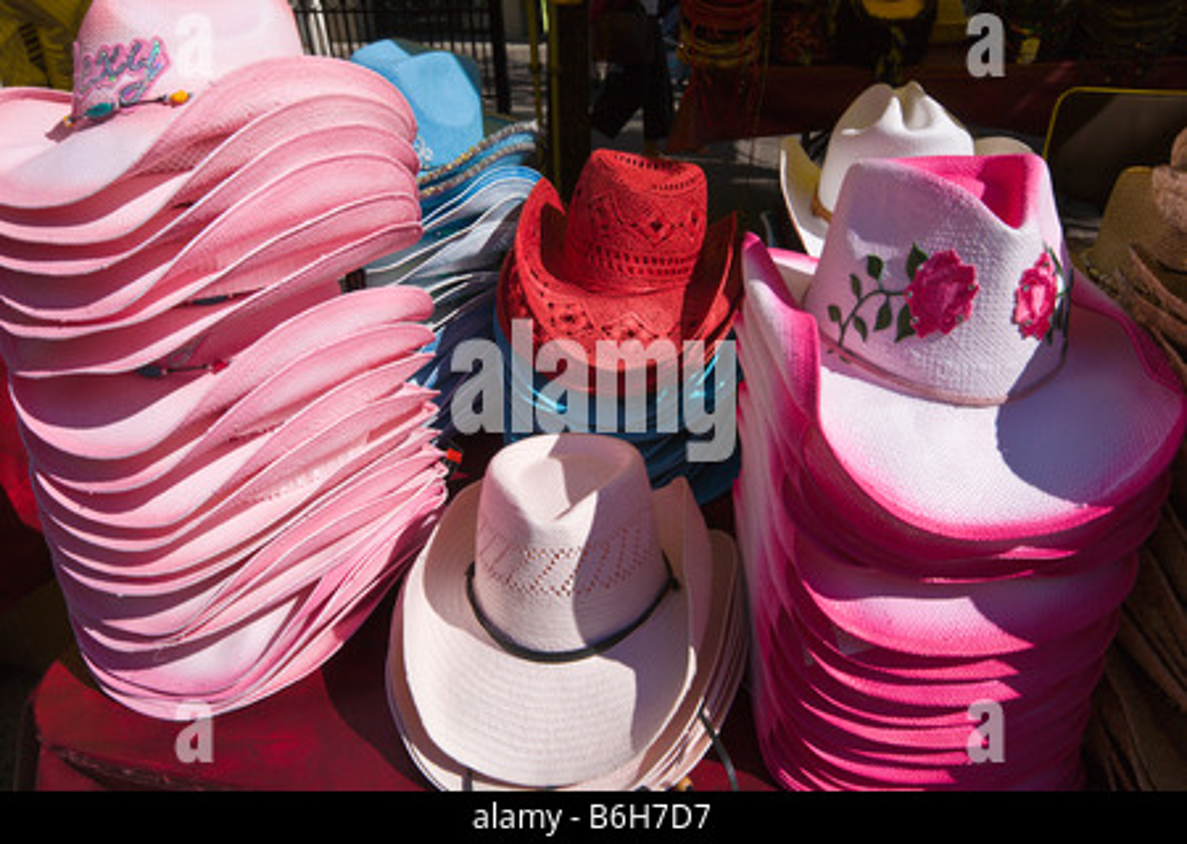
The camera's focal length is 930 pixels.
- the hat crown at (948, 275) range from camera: 63.9 cm
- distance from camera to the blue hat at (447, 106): 114.2 cm
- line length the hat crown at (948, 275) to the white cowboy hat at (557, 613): 38.0 cm
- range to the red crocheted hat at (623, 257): 96.6 cm
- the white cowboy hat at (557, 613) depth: 72.9 cm
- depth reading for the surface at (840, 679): 65.5 cm
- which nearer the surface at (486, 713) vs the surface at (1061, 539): the surface at (1061, 539)
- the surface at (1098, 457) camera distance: 62.7 cm
